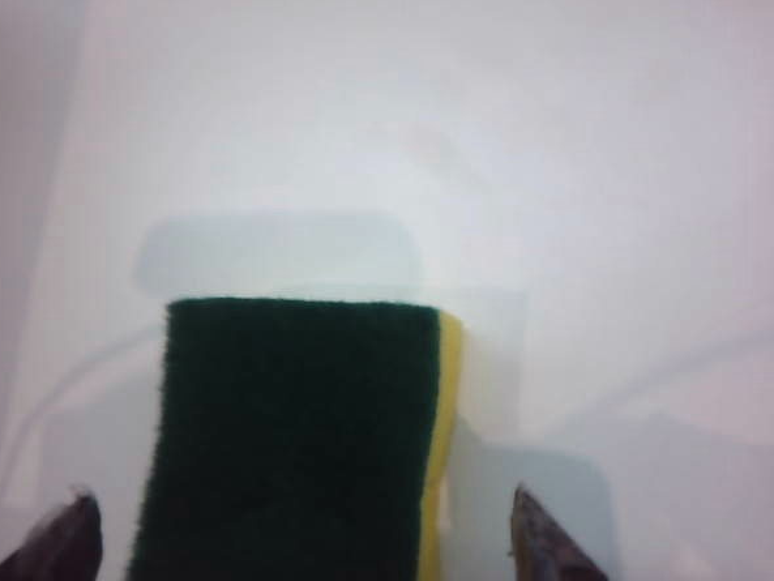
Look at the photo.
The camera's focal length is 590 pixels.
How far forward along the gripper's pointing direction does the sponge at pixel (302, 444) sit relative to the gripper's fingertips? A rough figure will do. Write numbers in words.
Thirty millimetres
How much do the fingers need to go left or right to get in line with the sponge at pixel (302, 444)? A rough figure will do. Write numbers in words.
Left by five millimetres
